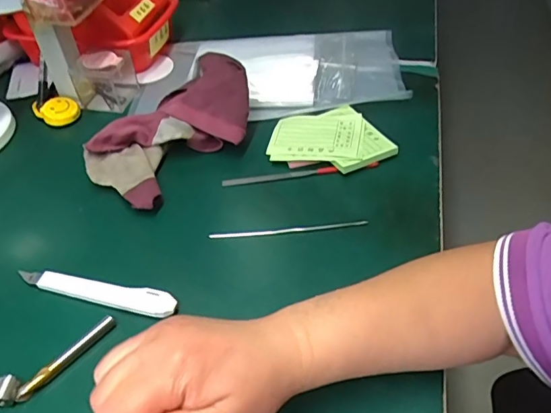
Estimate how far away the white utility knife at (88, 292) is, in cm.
40.4
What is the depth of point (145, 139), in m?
0.475
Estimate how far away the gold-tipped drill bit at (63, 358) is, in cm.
36.6
